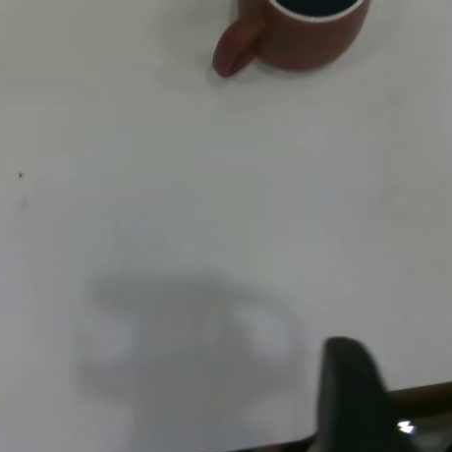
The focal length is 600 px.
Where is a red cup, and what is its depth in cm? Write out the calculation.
Location: (297, 34)
Endpoints: (220, 38), (355, 38)
Span in pixels = 355 − 220 = 135 px
Actual span ≈ 9.8 cm
Depth = focal length × actual span / span in pixels = 600 × 9.8 / 135 = 43.6 cm
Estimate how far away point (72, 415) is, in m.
0.450
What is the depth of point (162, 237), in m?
0.460
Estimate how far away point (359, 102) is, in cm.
46.6
